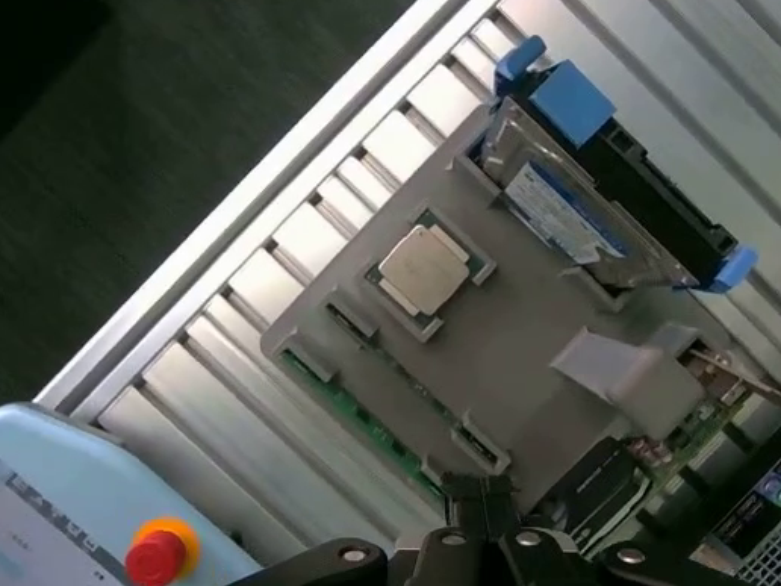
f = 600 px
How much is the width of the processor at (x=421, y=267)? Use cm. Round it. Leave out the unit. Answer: 4
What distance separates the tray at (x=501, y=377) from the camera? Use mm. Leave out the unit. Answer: 370
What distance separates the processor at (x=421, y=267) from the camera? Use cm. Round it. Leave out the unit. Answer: 35
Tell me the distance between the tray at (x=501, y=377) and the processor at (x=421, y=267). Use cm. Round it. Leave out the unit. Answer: 8
